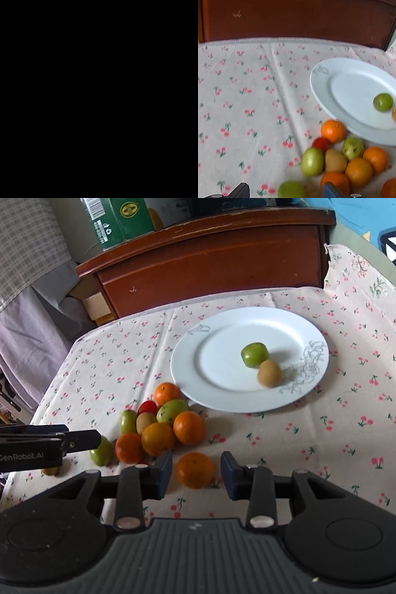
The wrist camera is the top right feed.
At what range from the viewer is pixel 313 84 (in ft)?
1.009

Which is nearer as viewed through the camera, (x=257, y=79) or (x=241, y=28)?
(x=257, y=79)

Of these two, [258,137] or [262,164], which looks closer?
[262,164]

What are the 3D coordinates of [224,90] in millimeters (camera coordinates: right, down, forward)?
(-106, -14, 288)

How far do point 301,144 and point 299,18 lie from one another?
10.65 inches

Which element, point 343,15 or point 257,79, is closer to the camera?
point 257,79

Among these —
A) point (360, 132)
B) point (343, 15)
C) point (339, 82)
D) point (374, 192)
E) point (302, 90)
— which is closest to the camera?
point (374, 192)

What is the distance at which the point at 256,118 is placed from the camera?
257 millimetres

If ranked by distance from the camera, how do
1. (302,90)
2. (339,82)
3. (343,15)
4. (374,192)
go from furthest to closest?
(343,15), (339,82), (302,90), (374,192)

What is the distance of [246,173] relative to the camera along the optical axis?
7.70 inches

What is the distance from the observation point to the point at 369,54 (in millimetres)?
472

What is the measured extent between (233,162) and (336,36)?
1.194ft

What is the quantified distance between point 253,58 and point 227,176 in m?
0.233

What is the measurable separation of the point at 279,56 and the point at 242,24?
96 mm

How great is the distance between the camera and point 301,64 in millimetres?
371

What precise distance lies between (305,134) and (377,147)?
0.296 feet

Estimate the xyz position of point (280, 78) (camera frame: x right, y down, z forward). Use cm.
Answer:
(-2.6, -3.5, 33.1)

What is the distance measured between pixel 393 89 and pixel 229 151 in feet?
1.026

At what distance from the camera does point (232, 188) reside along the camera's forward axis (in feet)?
0.588

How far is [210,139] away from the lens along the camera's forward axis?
0.219 m

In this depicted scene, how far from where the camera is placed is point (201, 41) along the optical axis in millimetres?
362

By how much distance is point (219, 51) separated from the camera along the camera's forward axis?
0.364 metres

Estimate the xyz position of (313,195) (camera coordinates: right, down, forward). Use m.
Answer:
(0.017, 0.097, 0.190)
